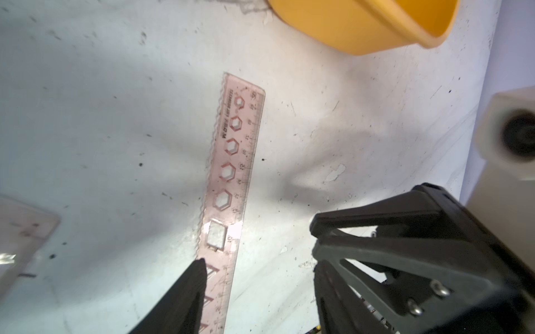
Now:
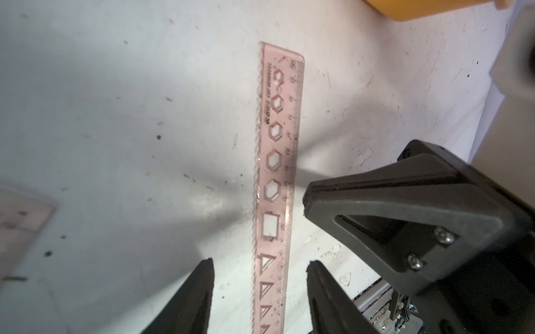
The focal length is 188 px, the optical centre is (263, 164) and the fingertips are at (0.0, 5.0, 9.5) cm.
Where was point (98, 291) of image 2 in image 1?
[90, 289]
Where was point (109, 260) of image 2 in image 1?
[99, 263]
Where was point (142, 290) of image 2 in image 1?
[126, 289]
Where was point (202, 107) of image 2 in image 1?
[176, 138]
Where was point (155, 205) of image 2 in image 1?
[138, 218]
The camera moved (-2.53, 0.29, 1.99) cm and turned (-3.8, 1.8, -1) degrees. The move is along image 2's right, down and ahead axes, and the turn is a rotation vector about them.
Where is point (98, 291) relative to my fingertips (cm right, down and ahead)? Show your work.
In image 1: (90, 289)
Lens distortion: small, but non-square pixels can throw off triangulation
Depth ≈ 7.8 cm
Right of the camera ≈ -6.8 cm
Down from the camera ≈ 5.0 cm
From the fingertips = (right, down, depth) − fingertips = (-6.8, 5.0, 7.8) − (0.0, 5.0, 9.5) = (-6.8, 0.0, -1.7) cm
Between the fingers? no
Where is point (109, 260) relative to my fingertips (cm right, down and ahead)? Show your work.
In image 1: (99, 263)
Lens distortion: small
With the camera's turn undone = (99, 263) rotated by (3.8, -1.8, 1) degrees = (92, 247)
Shift in x = 92 − 109 = -17 px
Pixels from centre = 92 − 263 = -171 px
Depth = (focal length × move right − pixels from centre × move ahead) ÷ shift = (188 × (-2.53) − (-171) × 1.99) ÷ (-17) = (-475.64 − (-340.29)) ÷ (-17) = -135.35 ÷ (-17) = 8.0 cm
Right of the camera ≈ -6.6 cm
Down from the camera ≈ 3.8 cm
From the fingertips = (right, down, depth) − fingertips = (-6.6, 3.8, 8.0) − (0.0, 5.0, 9.5) = (-6.6, -1.2, -1.5) cm
Between the fingers? no
